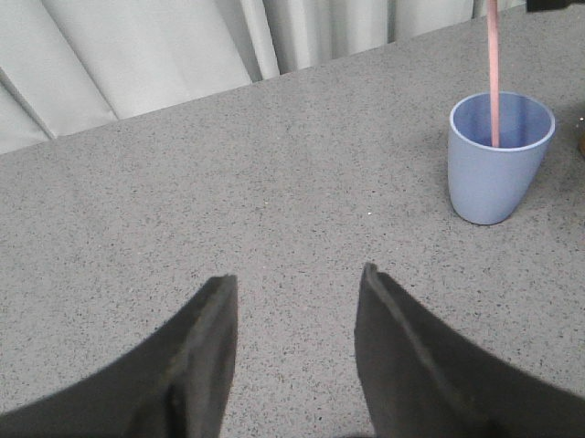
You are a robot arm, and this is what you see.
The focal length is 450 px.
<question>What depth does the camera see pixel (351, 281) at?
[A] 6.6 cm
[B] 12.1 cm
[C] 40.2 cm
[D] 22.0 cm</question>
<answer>C</answer>
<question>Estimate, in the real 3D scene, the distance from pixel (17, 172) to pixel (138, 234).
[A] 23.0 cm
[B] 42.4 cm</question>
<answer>A</answer>
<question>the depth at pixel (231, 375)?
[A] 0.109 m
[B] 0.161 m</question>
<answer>A</answer>
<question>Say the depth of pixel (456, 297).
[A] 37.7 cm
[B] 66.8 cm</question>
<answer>A</answer>
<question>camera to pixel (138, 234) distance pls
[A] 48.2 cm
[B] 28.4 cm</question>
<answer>A</answer>
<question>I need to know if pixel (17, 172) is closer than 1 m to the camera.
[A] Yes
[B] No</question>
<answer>A</answer>
